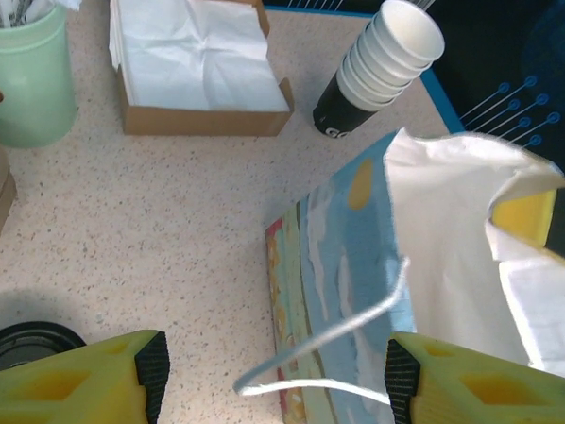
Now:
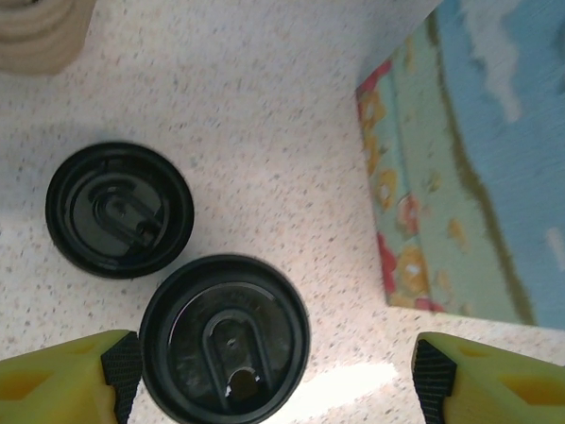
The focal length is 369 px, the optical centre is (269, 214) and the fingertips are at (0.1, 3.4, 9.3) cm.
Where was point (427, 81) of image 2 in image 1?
[296, 255]
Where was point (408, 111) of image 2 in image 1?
[289, 270]
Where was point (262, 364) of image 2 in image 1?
out of view
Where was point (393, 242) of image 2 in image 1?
[285, 370]
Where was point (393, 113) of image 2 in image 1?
[282, 265]
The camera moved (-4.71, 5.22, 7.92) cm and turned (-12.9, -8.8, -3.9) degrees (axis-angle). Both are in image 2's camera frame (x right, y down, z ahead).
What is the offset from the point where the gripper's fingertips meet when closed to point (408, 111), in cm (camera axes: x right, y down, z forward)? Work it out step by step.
In image 1: (289, 270)
Lens distortion: small
Without the rotation = (289, 270) rotated by (12.9, 8.8, 3.9) degrees = (345, 190)
Shift in y = 190 - 111 = 79 px
Pixels from centre = 190 - 214 = -24 px
Depth = (focal length × move down - pixels from centre × move ahead) / shift = (369 × 5.22 - (-24) × 7.92) / 79 = (1926.18 - (-190.08)) / 79 = 2116.26 / 79 = 26.8 cm
Right of the camera = (x - centre x) × depth / focal length = (408 - 269) × 26.8 / 369 = 10.1 cm
Down from the camera = (y - centre y) × depth / focal length = (111 - 214) × 26.8 / 369 = -7.5 cm
Offset = (right, down, depth) - fingertips = (10.1, -7.5, 26.8) - (0.1, 3.4, 9.3) = (10.0, -10.9, 17.5) cm
Is that point where the fingertips would close? no
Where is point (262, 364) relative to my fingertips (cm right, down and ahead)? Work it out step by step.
In image 1: out of view, so can't triangulate
Depth ≈ 17.9 cm
Right of the camera = (x - centre x) × depth / focal length = (262 - 269) × 17.9 / 369 = -0.3 cm
Down from the camera = (y - centre y) × depth / focal length = (364 - 214) × 17.9 / 369 = 7.3 cm
Offset = (right, down, depth) - fingertips = (-0.3, 7.3, 17.9) - (0.1, 3.4, 9.3) = (-0.4, 3.9, 8.6) cm
Is that point where the fingertips would close? no
